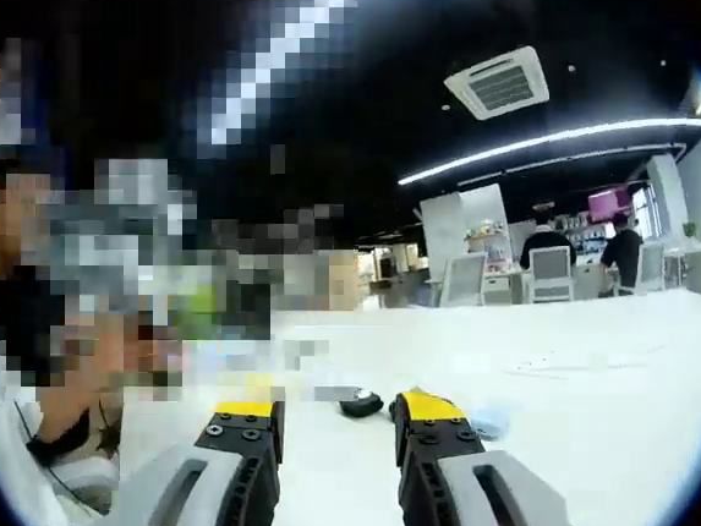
**Question:** Could you check if the pale blue case seen at <488, 423> is closer to the camera than 46 cm?
**Answer:** yes

**Question:** Could you tell me how far apart the dark case seen at <360, 404> and pixel <339, 382> really are?
**Answer:** 15.3 cm

**Question:** What's the distance to the dark case seen at <360, 404> from the camera position?
**Answer:** 31.9 cm

**Question:** Compute the depth of pixel <339, 382> in camera coordinates.
**Answer:** 46.3 cm

**Question:** Are the camera and pixel <165, 417> separated by more than 20 cm?
**Answer:** yes

**Question:** I want to know how far the pale blue case seen at <488, 423> is from pixel <494, 85>.
**Answer:** 253.5 cm

**Question:** Pixel <444, 322> and pixel <494, 85>: which one is nearer to the camera?
**Answer:** pixel <444, 322>

